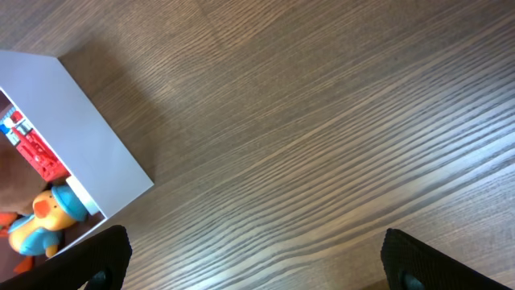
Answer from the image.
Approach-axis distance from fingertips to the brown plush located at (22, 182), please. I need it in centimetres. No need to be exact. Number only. 17
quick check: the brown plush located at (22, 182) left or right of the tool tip left
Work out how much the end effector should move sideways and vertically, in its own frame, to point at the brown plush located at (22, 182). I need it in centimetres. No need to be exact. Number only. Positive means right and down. [-26, 9]
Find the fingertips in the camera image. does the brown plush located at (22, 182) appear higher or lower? higher
